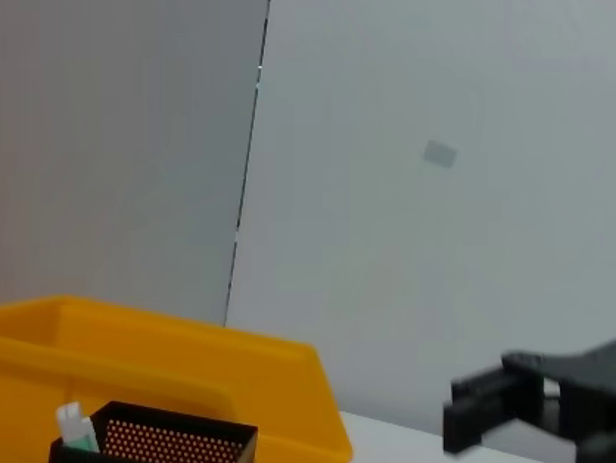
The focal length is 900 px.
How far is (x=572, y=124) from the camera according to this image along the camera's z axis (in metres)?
0.83

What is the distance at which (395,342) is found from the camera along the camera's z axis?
0.89 meters

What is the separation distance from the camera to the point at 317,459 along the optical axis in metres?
0.54

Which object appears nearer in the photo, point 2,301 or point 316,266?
point 2,301

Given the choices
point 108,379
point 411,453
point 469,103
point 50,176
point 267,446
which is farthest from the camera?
point 469,103

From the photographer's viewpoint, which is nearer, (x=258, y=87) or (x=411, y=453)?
(x=411, y=453)

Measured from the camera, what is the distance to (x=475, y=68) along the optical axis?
2.831ft

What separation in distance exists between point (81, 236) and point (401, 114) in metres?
0.35

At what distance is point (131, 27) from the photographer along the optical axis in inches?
27.98

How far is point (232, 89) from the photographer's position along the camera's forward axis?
88.5cm

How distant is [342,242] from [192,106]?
208mm

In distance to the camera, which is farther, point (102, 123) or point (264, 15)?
point (264, 15)

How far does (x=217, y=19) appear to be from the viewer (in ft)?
2.74

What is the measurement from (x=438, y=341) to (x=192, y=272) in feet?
0.82

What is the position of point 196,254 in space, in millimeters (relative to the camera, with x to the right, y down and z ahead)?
(-108, 22, 870)

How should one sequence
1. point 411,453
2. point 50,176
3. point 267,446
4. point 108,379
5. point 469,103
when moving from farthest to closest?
point 469,103 > point 411,453 > point 50,176 > point 267,446 > point 108,379

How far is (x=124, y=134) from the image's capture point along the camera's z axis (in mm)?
725

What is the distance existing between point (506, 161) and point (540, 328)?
161 mm

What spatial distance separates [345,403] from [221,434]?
50.4cm

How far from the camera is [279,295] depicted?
929 mm

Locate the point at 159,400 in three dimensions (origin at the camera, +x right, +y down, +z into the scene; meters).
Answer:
(-0.072, 0.082, 0.439)

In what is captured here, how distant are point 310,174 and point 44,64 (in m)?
0.35

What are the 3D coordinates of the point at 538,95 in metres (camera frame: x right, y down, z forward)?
(0.217, -0.128, 0.845)
